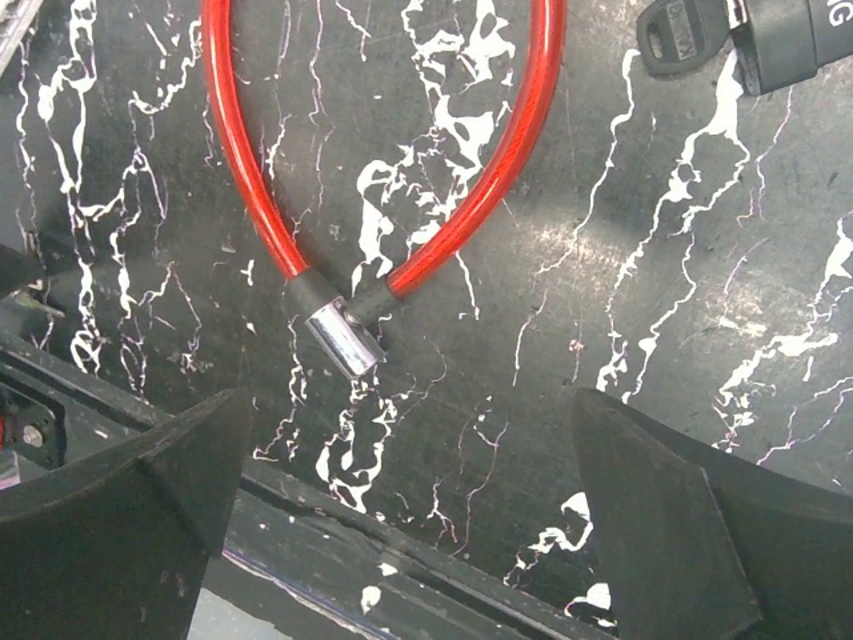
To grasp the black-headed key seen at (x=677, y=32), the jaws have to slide right.
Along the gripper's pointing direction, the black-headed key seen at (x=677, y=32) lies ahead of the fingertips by twelve centimetres.
